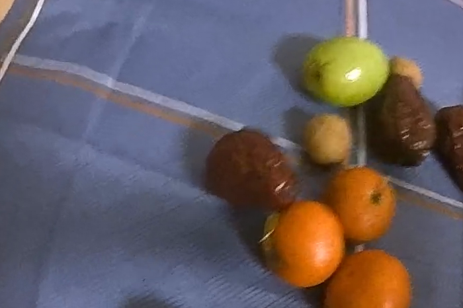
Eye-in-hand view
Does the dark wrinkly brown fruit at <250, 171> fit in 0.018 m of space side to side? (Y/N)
N

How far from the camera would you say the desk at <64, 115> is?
0.188 m

